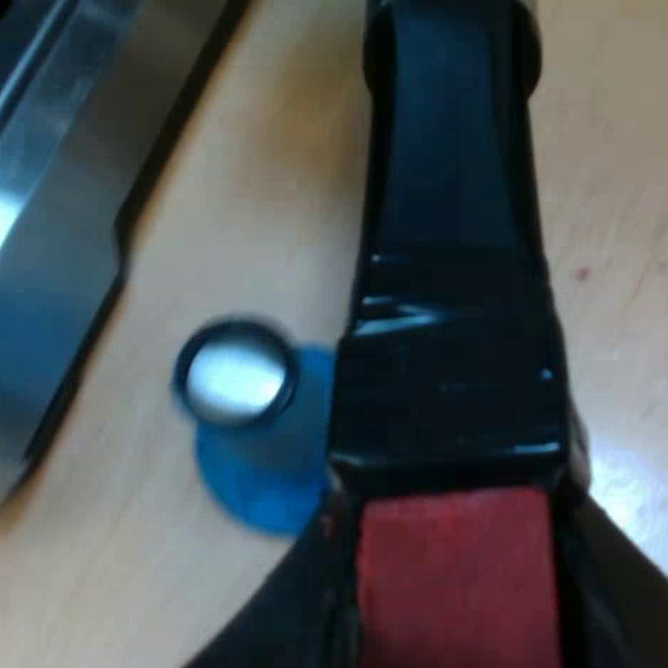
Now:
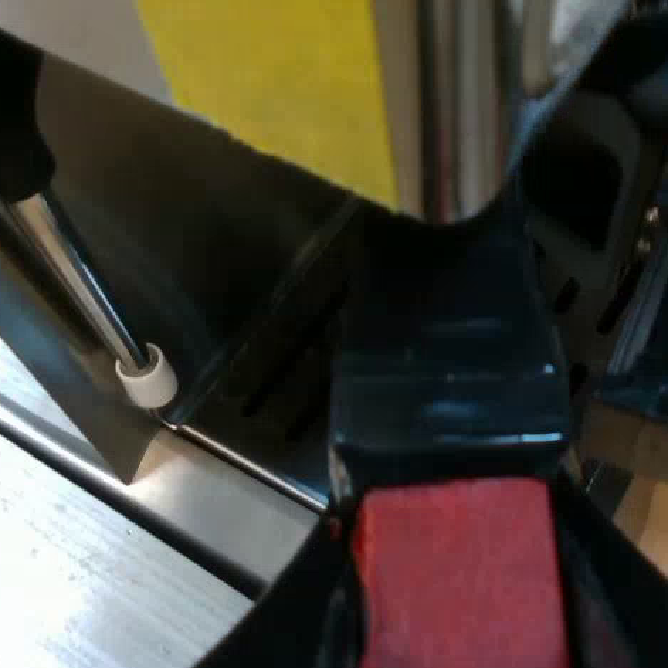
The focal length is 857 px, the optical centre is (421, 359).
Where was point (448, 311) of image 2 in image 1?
moved
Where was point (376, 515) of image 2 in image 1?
moved
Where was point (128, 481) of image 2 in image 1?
out of view
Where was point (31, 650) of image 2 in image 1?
out of view
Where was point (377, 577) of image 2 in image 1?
moved
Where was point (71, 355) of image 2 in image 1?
out of view
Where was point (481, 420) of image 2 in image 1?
moved
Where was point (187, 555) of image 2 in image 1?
out of view
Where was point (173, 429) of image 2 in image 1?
out of view
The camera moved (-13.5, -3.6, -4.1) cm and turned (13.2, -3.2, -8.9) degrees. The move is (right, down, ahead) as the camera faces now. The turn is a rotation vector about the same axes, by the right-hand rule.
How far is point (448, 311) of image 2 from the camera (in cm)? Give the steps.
Match in image 1: it moved, so can't triangulate
Estimated depth ≈ 9.5 cm
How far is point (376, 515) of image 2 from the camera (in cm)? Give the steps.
Match in image 1: it moved, so can't triangulate
Estimated depth ≈ 8.6 cm
